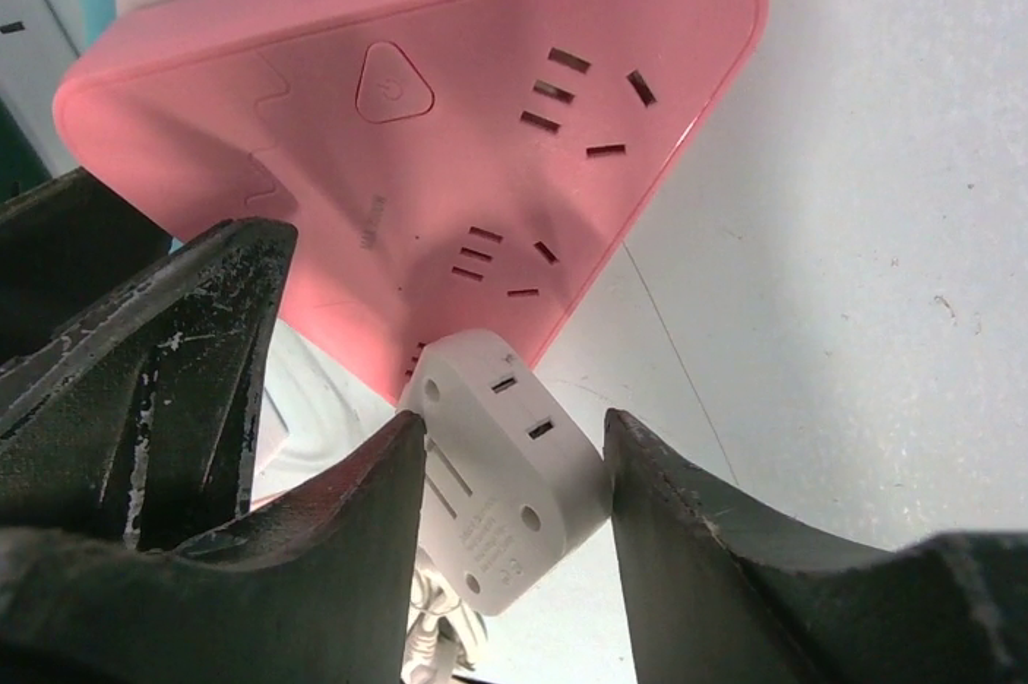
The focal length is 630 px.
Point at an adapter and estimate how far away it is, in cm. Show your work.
Location: (518, 475)
Edge pixels: (411, 382), (560, 560)
Apparent size = sqrt((560 - 411)**2 + (560 - 382)**2) = 232 px
Actual size ~ 5.0 cm
Depth = focal length * actual size / apparent size = 630 * 5.0 / 232 = 13.6 cm
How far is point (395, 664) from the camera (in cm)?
11.0
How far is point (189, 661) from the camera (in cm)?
4.8
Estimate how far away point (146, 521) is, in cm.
12.8
